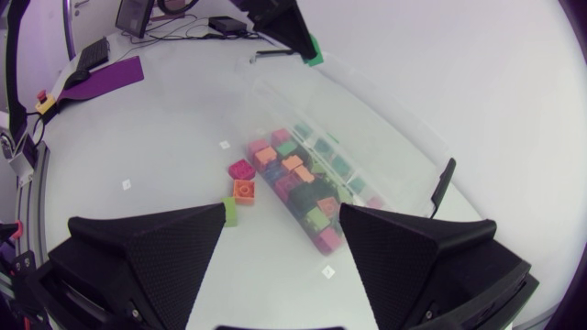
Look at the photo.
Prompt: Compare the surface at (165,189) with the surface at (146,83): which one is closer to the camera?
Response: The surface at (165,189)

Prompt: What's the distance from my viewpoint to the surface at (271,242)? Use centimeters. Spell it out.
Response: Twenty-eight centimetres

Prompt: Which object lies further away from the lens, the surface at (213,247) or the surface at (265,176)?
Response: The surface at (265,176)

